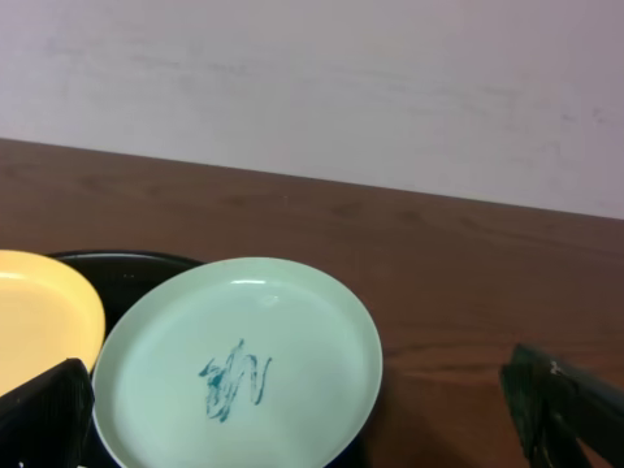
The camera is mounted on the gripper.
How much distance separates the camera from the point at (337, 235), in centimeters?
48.6 centimeters
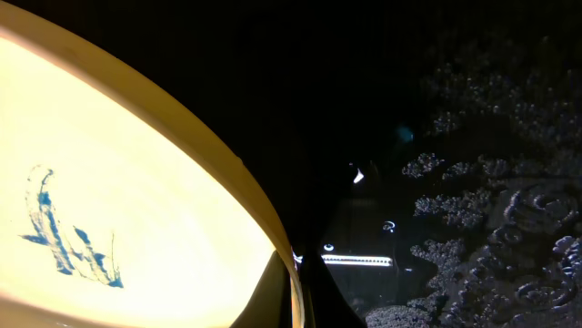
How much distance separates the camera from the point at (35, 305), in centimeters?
15.5 centimeters
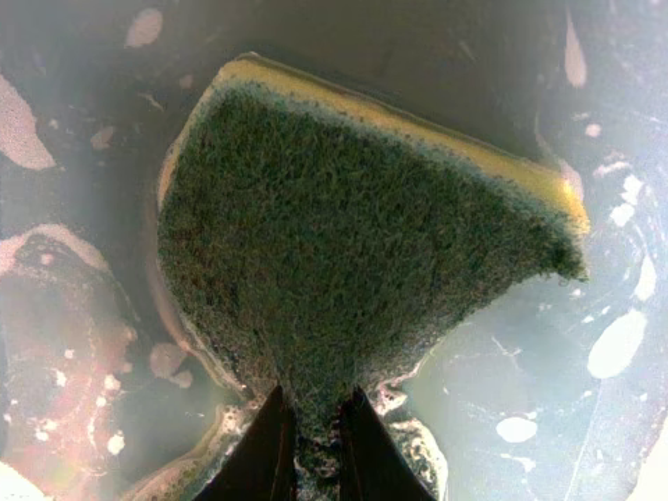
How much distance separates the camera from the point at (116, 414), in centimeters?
10.1 centimeters
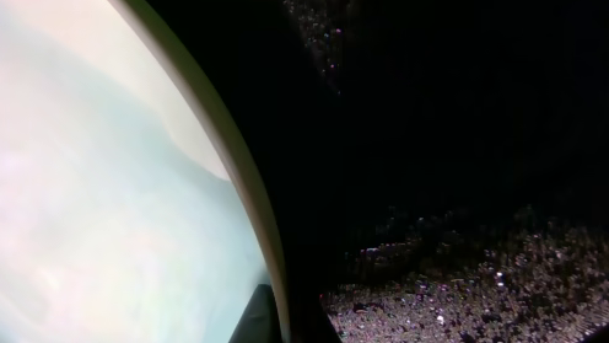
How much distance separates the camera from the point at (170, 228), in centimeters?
9.5 centimeters
